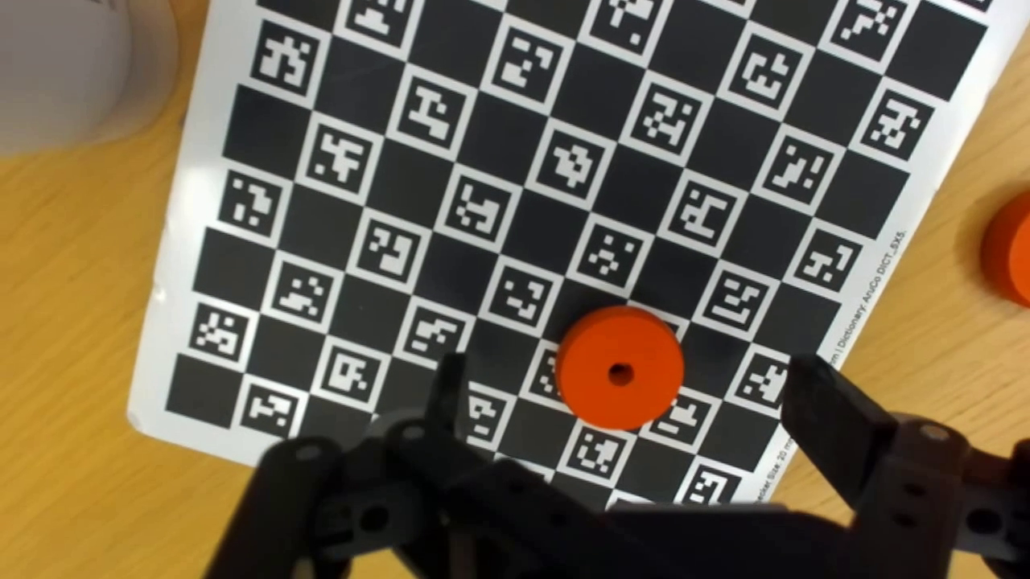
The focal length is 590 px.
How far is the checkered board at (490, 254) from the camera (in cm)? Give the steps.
True size ≈ 21.1 cm
Endpoints: (160, 254), (899, 254)
Apparent size = 899 − 160 = 739 px
Distance = focal length × true size / apparent size = 590 × 21.1 / 739 = 16.8 cm
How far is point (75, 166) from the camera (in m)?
0.182
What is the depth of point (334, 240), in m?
0.167
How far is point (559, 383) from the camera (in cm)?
17.1
